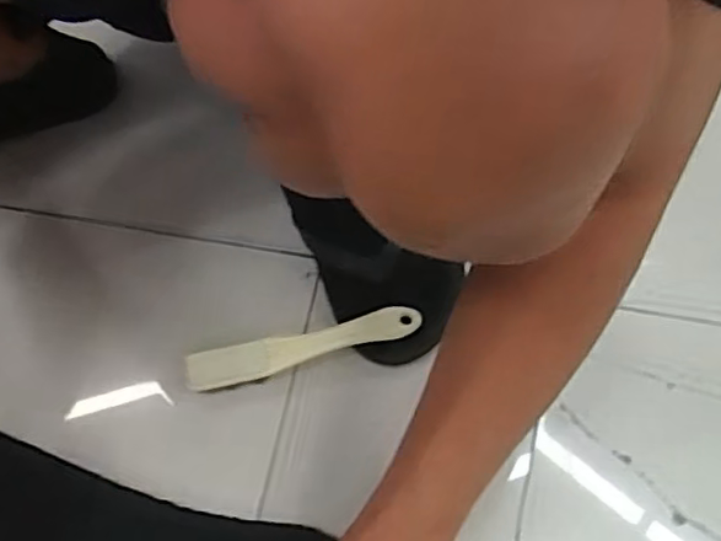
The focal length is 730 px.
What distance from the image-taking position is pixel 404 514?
0.38 meters

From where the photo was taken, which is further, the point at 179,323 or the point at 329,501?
the point at 179,323

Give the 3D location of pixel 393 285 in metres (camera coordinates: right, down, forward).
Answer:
(0.024, 0.011, 0.521)

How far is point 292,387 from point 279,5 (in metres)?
0.37

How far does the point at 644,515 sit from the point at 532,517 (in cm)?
7.4

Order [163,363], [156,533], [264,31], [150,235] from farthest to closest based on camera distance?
[150,235], [163,363], [156,533], [264,31]

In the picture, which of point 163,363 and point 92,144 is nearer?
point 163,363

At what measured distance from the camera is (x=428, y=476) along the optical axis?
380 millimetres

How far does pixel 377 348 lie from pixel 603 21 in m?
0.39

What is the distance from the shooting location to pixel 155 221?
598 mm

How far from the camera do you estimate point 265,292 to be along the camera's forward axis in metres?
0.57

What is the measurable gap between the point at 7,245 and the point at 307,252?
237 millimetres

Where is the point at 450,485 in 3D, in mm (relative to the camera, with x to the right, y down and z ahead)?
(47, 113, 382)

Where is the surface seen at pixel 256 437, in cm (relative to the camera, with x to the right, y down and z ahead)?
(-7.2, 11.5, 50.2)

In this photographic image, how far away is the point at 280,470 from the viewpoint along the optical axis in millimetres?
487

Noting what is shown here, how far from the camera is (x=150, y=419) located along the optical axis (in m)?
0.51

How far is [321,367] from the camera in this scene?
52.8cm

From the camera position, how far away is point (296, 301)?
0.56 meters

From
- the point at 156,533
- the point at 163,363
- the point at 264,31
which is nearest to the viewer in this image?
the point at 264,31

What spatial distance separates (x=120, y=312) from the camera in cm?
55.9

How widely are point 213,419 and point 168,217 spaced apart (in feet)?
0.60

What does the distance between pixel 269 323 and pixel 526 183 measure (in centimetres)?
38.8
